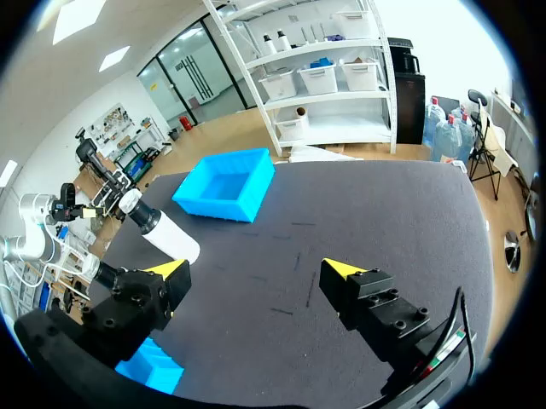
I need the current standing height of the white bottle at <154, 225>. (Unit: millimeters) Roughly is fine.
192
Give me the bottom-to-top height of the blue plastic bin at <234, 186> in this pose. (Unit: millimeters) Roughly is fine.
72
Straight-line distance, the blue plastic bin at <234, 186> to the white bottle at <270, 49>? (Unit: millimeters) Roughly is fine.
1320
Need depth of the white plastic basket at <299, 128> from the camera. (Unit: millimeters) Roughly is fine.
1500
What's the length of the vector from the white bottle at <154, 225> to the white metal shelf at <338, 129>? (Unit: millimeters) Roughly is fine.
1701
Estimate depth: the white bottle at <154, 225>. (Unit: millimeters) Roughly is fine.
278
